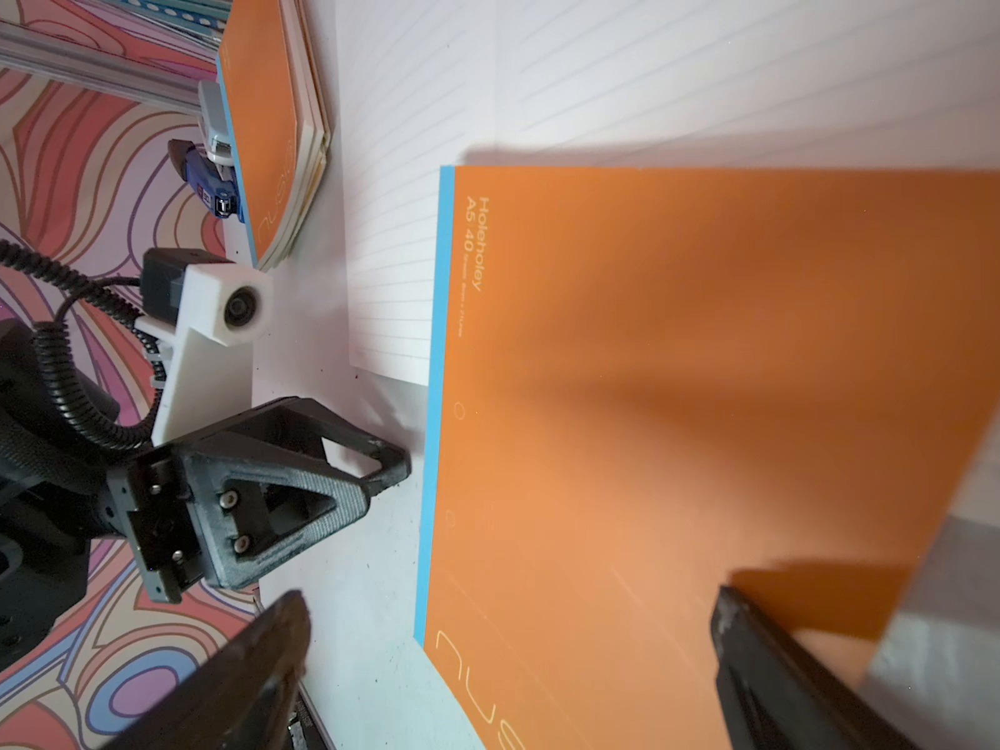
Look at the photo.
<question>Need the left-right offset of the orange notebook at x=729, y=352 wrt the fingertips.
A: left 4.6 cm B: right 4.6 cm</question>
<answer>B: right 4.6 cm</answer>
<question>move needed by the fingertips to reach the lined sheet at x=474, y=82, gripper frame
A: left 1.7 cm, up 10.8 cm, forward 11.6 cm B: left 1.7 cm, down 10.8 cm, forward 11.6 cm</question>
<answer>A: left 1.7 cm, up 10.8 cm, forward 11.6 cm</answer>
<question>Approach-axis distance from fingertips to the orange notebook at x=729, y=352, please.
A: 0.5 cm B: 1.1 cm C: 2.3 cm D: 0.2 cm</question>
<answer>C: 2.3 cm</answer>
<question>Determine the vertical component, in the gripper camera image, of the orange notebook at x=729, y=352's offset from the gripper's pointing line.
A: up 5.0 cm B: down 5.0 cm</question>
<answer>A: up 5.0 cm</answer>
